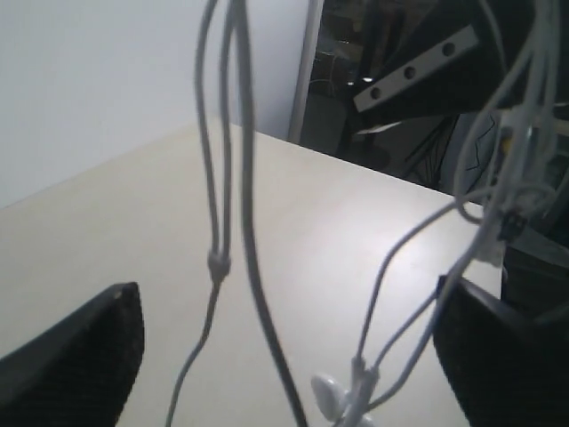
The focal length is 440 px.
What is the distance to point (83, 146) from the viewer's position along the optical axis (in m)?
0.744

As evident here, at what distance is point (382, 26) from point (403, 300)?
227.8 cm

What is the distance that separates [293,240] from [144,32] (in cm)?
45.1

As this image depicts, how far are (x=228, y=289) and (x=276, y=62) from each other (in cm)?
91.5

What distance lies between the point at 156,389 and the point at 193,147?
564 millimetres

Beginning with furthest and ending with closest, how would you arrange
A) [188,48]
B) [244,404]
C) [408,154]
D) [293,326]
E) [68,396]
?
[408,154] → [188,48] → [293,326] → [244,404] → [68,396]

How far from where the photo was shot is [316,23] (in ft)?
4.868

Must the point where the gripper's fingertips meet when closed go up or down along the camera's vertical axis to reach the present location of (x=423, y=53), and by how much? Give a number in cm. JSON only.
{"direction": "up", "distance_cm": 9.0}

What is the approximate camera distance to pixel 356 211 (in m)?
0.793

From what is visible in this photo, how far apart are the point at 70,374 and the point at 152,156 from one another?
81.3 cm

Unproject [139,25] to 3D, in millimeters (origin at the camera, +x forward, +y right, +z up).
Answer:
(759, -248, 289)

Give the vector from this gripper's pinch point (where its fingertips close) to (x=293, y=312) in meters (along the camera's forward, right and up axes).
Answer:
(0.438, 0.012, -0.120)

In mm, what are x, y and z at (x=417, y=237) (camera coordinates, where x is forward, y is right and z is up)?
(749, 229, -74)

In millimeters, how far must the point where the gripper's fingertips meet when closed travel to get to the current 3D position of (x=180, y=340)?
417

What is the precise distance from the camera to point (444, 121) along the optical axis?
253.7cm

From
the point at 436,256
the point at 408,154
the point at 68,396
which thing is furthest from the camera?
the point at 408,154

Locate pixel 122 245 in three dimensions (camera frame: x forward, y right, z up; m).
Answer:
(0.620, -0.227, -0.074)

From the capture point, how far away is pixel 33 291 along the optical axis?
20.78 inches

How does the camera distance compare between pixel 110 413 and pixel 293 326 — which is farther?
pixel 293 326

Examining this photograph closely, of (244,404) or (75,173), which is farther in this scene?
(75,173)

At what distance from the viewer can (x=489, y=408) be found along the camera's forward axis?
0.093m

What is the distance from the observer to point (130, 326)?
110 mm

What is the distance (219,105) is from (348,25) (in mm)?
2652

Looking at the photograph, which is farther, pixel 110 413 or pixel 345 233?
pixel 345 233

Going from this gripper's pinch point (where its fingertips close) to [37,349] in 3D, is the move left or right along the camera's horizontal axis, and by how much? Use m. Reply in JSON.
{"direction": "left", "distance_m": 0.048}

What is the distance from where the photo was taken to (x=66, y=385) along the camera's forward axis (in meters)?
0.081

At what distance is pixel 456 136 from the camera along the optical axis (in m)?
2.420
